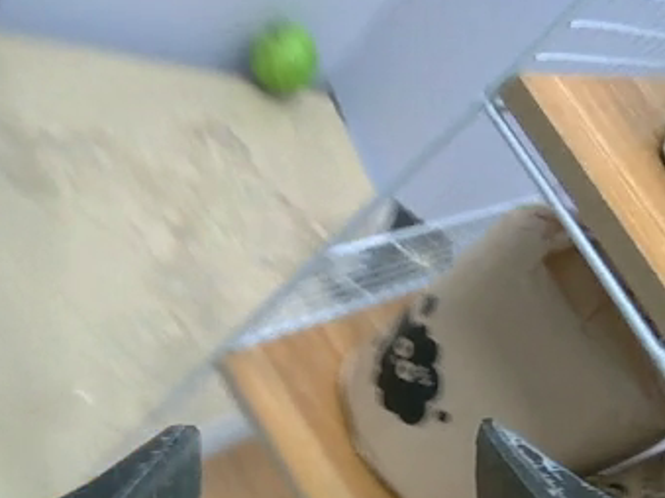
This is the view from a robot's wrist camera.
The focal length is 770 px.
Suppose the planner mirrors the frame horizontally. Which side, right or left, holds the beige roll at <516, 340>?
left
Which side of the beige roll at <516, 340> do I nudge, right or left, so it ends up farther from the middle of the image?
left
